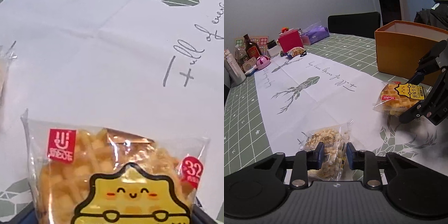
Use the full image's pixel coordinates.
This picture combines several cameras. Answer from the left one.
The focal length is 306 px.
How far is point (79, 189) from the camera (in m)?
0.13
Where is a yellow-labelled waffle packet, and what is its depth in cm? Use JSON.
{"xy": [116, 192], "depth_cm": 12.8}
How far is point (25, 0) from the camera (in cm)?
31.7
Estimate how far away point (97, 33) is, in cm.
27.5
